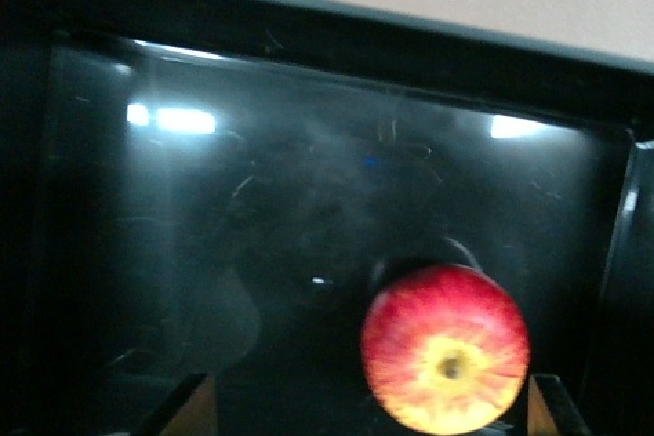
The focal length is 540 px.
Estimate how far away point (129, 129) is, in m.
0.271
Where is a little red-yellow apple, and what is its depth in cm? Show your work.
Pixel: (444, 349)
Opposite edges: (407, 276), (482, 426)
Size in pixels = √((482 − 407)² + (426 − 276)²) = 168 px
Real size ≈ 7.1 cm
Depth = focal length × real size / size in pixels = 540 × 7.1 / 168 = 22.8 cm
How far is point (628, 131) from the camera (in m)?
0.279
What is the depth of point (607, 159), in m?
0.281
